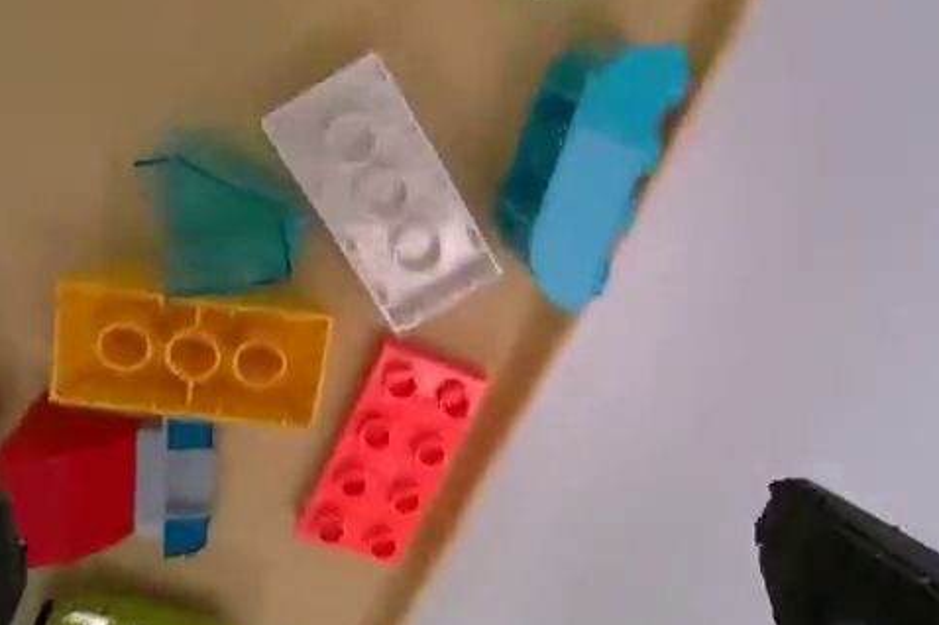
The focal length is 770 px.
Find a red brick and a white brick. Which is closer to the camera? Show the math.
Red brick: pixel (389, 451), depth ≈ 21.0 cm
White brick: pixel (382, 191), depth ≈ 18.5 cm
Compare the depths: 18.5 < 21.0
Closer: white brick
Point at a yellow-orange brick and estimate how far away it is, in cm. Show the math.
Position in the image: (191, 352)
Opposite edges: (51, 338), (327, 363)
Apparent size = sqrt((327 - 51)^2 + (363 - 338)^2) = 277 px
Actual size ≈ 6.5 cm
Distance from the camera = focal length * actual size / apparent size = 770 * 6.5 / 277 = 18.1 cm
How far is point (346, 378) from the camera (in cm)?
21.1
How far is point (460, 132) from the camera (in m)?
0.196
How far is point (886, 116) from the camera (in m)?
0.207
